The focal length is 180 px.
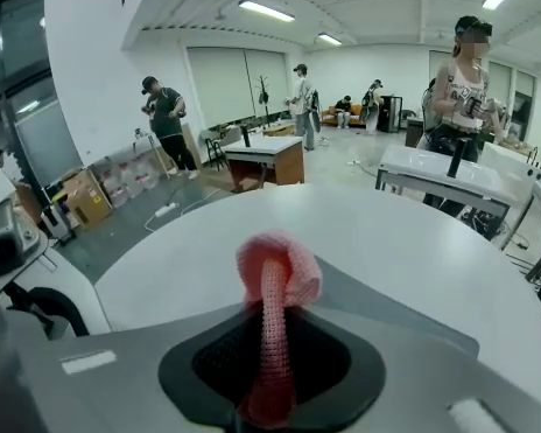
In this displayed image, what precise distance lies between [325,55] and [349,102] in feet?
5.647

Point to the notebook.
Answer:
(399, 309)

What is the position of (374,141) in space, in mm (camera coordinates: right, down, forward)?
(2533, -1812, 3670)

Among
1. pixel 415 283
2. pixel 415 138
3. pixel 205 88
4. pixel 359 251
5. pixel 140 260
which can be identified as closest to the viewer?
pixel 415 283

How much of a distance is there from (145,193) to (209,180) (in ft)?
3.631

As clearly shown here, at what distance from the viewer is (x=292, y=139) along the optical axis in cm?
146.8

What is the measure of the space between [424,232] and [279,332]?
0.189 meters

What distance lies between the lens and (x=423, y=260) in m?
0.133

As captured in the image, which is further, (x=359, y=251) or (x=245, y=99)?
(x=245, y=99)

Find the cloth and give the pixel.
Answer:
(278, 272)

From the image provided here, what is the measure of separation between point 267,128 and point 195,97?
72.96 inches

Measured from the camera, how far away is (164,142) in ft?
7.717

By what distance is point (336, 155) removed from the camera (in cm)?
326.2

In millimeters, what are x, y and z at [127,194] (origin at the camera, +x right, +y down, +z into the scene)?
(-2194, -326, 2272)

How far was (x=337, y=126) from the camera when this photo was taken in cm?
515.0

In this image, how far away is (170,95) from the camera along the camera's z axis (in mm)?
2021

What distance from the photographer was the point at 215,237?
217 mm

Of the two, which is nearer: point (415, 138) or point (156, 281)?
point (156, 281)

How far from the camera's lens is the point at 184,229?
24.3cm
